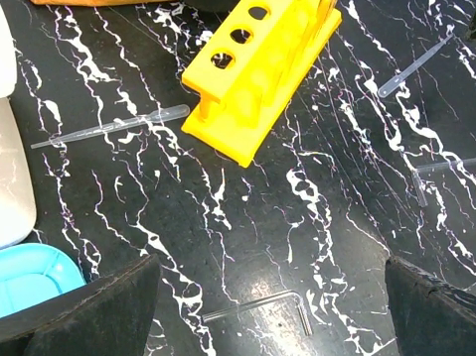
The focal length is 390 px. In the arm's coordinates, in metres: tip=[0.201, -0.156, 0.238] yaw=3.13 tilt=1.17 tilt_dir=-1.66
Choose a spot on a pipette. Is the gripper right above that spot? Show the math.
Pipette: pixel (160, 116)
Spot straight below the gripper: (227, 304)
Error right in the picture ≈ -0.079 m
Error up in the picture ≈ 0.187 m
Picture right, in the arm's axes = (cos(yaw), sin(yaw)) = (cos(3.13), sin(3.13)) = (-1.000, 0.012)
Picture up, in the arm's axes = (-sin(yaw), cos(yaw)) = (-0.012, -1.000)
Move = error right * picture right + error up * picture up = -0.079 * (-1.000, 0.012) + 0.187 * (-0.012, -1.000) = (0.077, -0.188) m
Goal = tip + move = (0.201, -0.156) + (0.077, -0.188) = (0.278, -0.344) m
Distance to move = sqrt(0.077^2 + (-0.188)^2) = 0.203 m
Lined up (within 0.02 m)? 0.203 >= 0.02, so no
